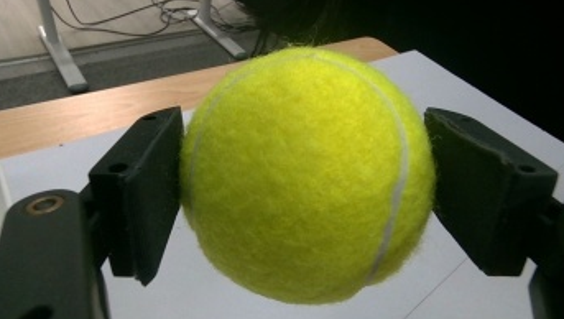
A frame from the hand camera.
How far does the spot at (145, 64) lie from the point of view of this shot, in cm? Somewhere near 169 cm.
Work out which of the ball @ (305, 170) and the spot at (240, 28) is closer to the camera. The ball @ (305, 170) is the nearer one.
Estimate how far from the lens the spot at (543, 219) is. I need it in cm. I'd say 7 cm.
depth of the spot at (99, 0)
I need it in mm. Maybe 2068 mm.
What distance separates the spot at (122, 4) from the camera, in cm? Looks like 210 cm.
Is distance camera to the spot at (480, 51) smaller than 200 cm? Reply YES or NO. YES.
